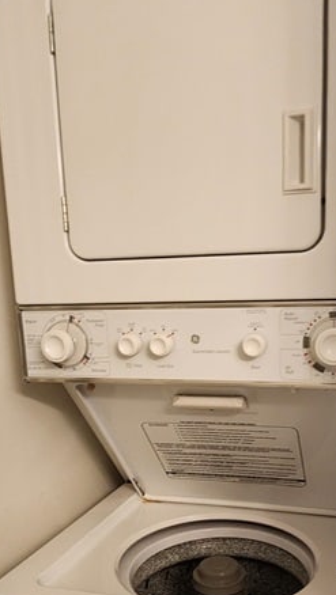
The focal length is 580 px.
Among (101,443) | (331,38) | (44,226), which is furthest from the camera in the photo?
(101,443)

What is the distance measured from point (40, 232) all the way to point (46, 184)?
0.10m

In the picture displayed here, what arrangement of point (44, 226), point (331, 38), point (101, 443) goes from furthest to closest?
point (101, 443) → point (44, 226) → point (331, 38)

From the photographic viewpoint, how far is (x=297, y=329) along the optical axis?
1125mm

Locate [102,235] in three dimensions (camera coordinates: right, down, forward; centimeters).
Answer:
(-13, -12, 127)

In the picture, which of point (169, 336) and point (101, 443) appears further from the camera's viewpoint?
point (101, 443)

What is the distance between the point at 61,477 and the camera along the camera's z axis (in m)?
1.55

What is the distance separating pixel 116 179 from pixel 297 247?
1.30ft

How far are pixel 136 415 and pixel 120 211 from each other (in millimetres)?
517

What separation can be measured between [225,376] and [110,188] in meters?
0.45

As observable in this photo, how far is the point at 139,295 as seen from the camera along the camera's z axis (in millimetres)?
1245

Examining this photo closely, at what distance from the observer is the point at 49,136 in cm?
130

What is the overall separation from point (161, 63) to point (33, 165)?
0.34m

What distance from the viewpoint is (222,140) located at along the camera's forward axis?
1159mm

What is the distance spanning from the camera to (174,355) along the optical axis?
1.23 metres

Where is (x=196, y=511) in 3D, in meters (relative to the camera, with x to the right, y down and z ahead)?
(0.08, 0.58, 1.50)

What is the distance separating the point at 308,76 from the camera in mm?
1096

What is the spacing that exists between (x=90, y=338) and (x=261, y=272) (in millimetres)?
412

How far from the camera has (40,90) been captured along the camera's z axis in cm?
130

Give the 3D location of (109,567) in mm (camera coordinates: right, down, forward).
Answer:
(-135, 618, 1267)

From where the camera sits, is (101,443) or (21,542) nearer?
(21,542)

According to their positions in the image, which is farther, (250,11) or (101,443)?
(101,443)

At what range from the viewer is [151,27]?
3.97ft
